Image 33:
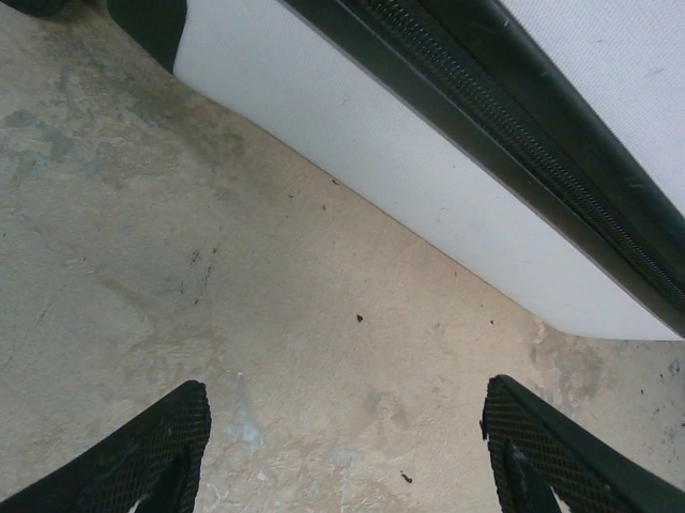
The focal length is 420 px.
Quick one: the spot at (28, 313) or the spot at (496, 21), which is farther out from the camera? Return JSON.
{"value": "spot at (28, 313)"}
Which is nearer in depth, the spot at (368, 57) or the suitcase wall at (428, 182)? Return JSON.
{"value": "spot at (368, 57)"}
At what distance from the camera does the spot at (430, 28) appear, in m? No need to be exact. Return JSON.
{"value_m": 0.11}
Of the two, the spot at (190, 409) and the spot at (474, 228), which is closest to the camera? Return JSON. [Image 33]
{"value": "spot at (190, 409)"}
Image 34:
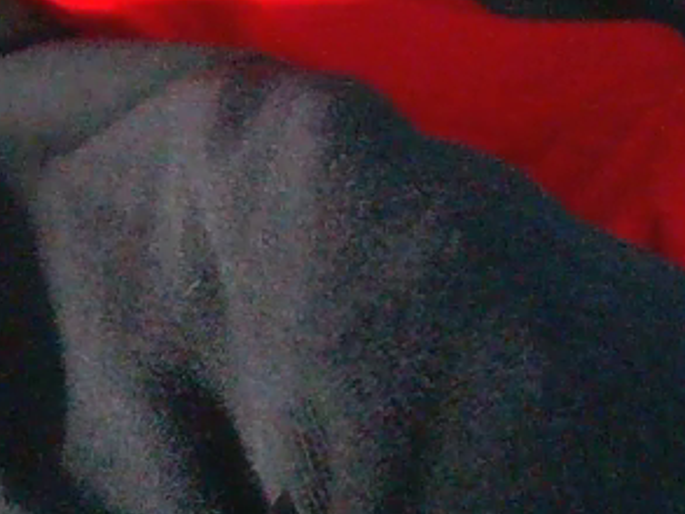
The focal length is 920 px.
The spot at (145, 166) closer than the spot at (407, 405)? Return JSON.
{"value": false}
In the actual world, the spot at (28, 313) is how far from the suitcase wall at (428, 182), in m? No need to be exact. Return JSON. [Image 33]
{"value_m": 0.16}
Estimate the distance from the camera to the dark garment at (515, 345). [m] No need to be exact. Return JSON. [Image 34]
{"value_m": 0.09}
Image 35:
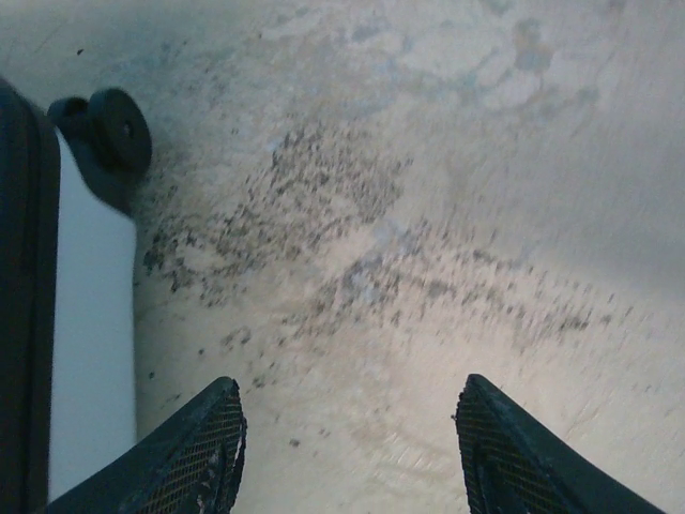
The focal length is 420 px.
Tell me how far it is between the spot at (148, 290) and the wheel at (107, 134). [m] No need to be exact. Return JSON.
{"value_m": 0.11}
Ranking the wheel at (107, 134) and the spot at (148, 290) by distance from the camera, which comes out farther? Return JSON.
{"value": "spot at (148, 290)"}
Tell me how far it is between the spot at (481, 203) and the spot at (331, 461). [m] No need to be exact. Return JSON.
{"value_m": 0.19}
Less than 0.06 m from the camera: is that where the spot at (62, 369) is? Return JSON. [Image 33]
{"value": false}
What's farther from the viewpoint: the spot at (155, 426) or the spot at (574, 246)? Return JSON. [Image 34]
{"value": "spot at (155, 426)"}
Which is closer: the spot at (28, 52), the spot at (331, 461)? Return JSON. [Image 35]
{"value": "spot at (331, 461)"}
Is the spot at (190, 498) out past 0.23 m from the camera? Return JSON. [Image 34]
{"value": false}
